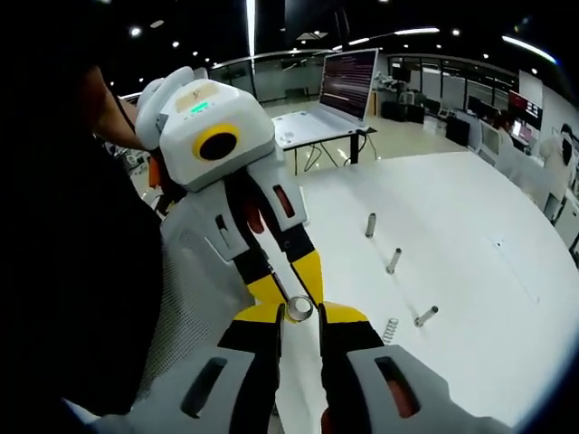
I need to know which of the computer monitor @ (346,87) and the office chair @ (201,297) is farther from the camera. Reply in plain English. I'd go with the computer monitor.
